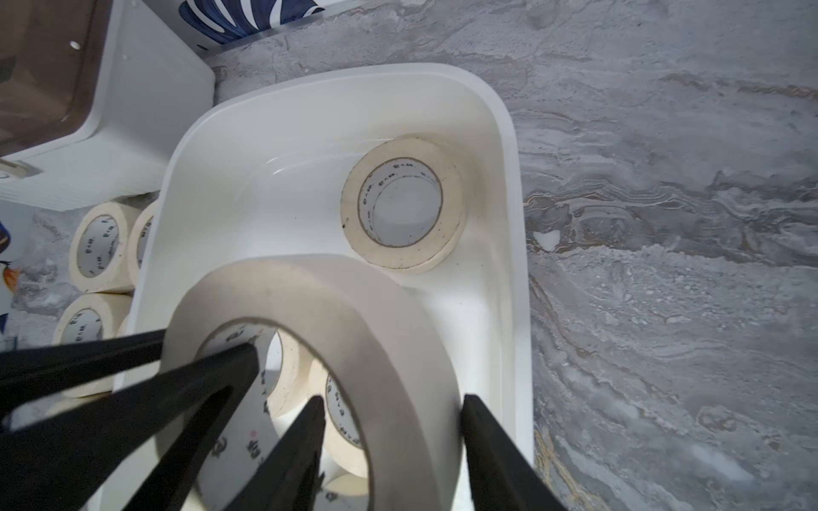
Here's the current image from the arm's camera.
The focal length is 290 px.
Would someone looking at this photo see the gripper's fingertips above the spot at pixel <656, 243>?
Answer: No.
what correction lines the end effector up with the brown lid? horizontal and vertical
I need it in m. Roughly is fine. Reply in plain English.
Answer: Shift it 0.31 meters to the left and 0.14 meters up.
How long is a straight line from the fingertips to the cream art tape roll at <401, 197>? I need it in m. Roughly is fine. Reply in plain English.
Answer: About 0.24 meters straight-line.
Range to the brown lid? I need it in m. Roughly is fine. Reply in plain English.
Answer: The depth is 0.26 meters.
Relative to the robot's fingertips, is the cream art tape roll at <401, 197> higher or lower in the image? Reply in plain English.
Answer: In the image, the cream art tape roll at <401, 197> appears higher than the robot's fingertips.
